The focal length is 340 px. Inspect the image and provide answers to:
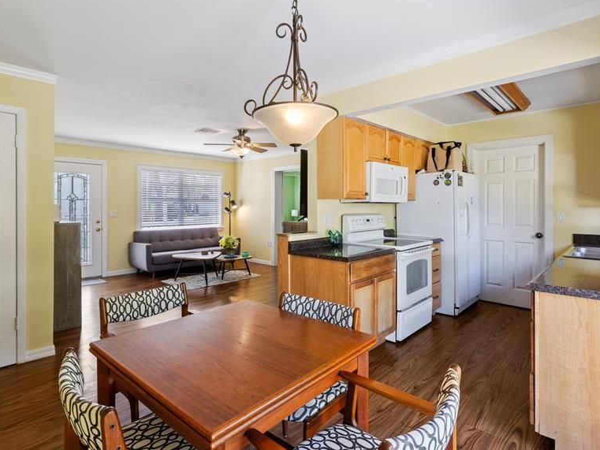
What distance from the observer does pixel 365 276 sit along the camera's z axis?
287 centimetres

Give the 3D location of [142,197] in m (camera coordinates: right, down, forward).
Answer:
(-3.06, -0.54, 6.53)

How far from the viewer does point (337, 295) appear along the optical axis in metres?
2.81

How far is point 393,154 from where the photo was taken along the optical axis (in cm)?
375

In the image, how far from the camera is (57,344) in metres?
3.19

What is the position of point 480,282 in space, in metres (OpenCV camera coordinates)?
(2.32, 0.73, 4.45)

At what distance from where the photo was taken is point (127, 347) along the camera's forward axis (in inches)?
54.1

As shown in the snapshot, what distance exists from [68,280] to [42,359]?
0.93 metres

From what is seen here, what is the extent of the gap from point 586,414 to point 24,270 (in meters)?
3.81

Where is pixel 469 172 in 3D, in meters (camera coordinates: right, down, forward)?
(2.14, -0.67, 4.33)

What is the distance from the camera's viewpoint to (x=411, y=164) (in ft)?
13.4

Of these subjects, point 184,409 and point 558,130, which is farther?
point 558,130

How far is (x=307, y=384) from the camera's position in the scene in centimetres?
114

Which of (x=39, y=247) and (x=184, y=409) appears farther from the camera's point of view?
(x=39, y=247)

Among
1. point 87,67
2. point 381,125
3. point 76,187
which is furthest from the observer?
point 76,187

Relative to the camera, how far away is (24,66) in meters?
2.65

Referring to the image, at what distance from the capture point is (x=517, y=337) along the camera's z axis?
10.8 ft

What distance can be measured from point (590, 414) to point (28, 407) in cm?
318

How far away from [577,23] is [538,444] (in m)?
2.33

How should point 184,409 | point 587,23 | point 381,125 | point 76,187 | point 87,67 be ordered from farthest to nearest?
point 76,187, point 381,125, point 87,67, point 587,23, point 184,409

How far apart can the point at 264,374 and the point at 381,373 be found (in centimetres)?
175

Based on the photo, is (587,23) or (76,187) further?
(76,187)

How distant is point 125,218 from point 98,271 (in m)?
1.05
